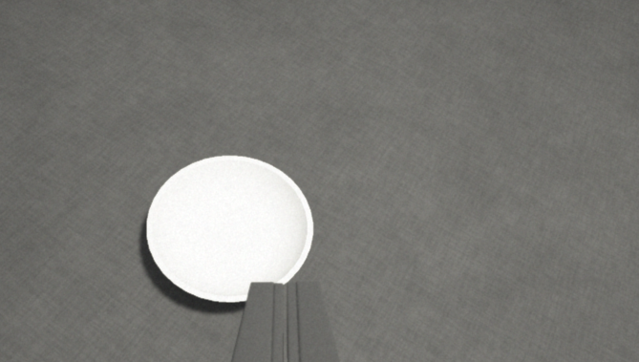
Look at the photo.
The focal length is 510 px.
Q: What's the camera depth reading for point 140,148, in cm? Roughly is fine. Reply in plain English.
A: Measured from the camera, point 140,148 is 33 cm away.
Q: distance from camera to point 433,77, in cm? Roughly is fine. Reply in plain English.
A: Measured from the camera, point 433,77 is 42 cm away.
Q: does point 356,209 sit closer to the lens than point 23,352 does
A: nope
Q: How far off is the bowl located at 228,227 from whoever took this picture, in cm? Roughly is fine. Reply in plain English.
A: Seen from the camera, the bowl located at 228,227 lies at a depth of 31 cm.
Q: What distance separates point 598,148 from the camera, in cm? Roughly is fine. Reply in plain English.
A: Measured from the camera, point 598,148 is 40 cm away.
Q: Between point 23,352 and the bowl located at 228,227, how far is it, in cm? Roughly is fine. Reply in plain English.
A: From the bowl located at 228,227 to point 23,352 it is 13 cm.
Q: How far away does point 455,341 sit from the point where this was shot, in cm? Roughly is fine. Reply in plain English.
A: The camera is separated from point 455,341 by 30 cm.
